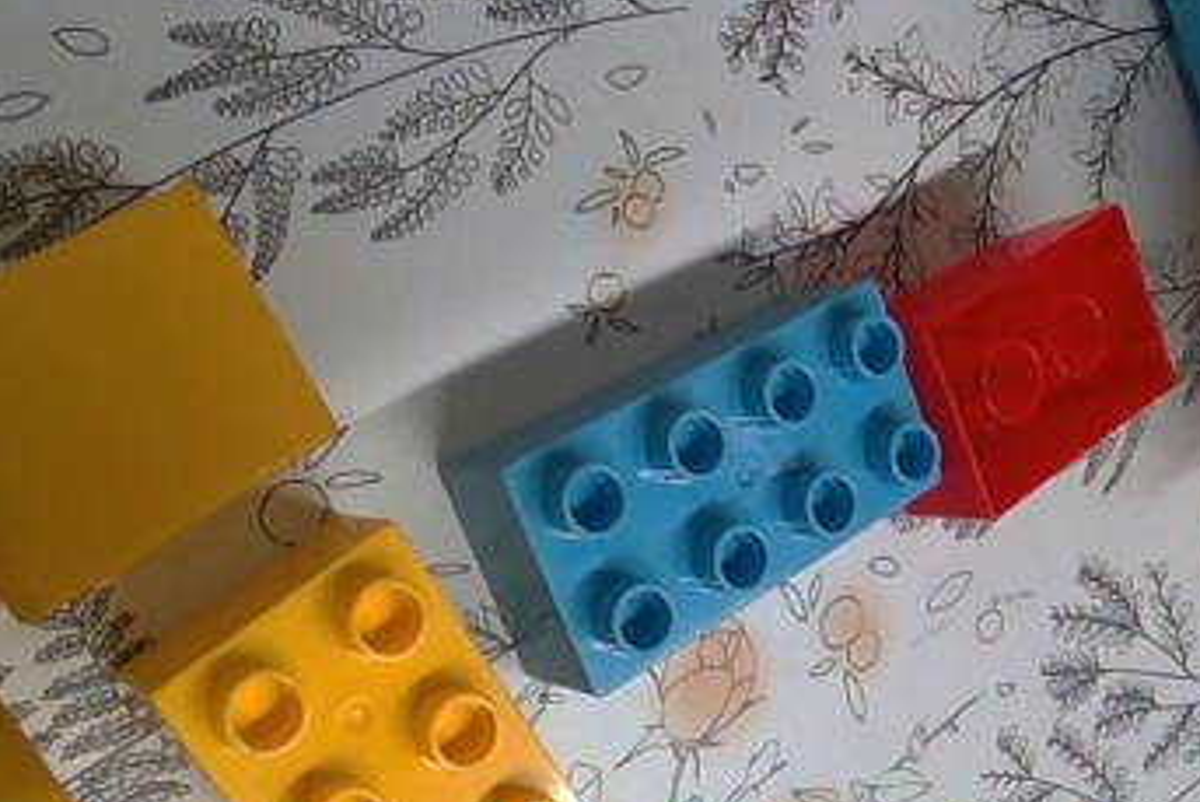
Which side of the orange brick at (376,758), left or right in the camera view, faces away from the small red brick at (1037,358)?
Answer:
left
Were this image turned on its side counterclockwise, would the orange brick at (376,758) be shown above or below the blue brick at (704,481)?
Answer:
below
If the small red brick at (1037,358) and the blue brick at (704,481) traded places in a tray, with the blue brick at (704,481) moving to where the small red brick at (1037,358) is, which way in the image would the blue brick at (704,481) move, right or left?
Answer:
right
